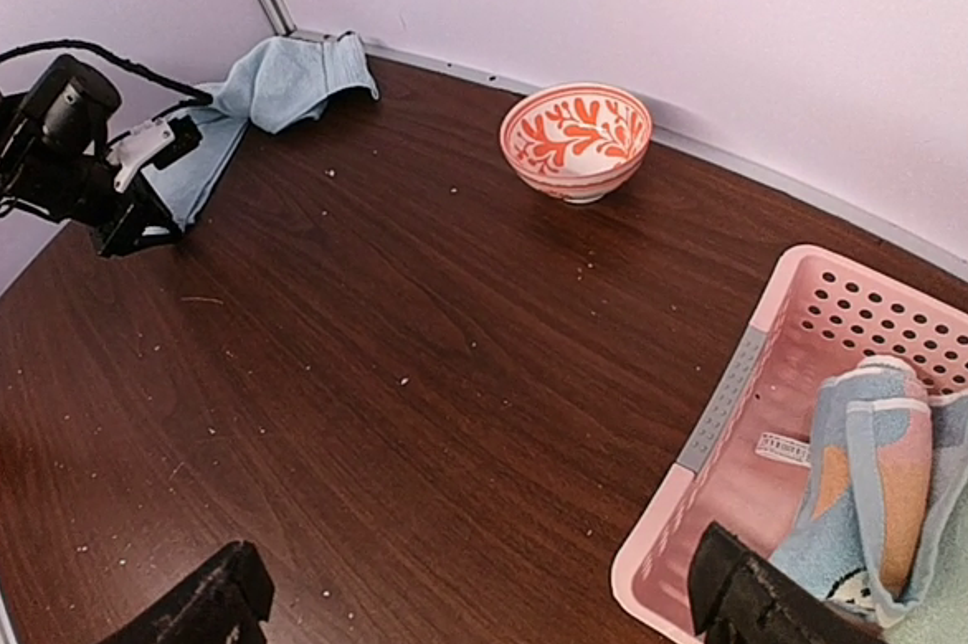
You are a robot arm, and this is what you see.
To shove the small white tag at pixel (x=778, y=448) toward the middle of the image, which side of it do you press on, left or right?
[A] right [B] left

A

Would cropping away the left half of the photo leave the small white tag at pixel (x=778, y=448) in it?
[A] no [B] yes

B

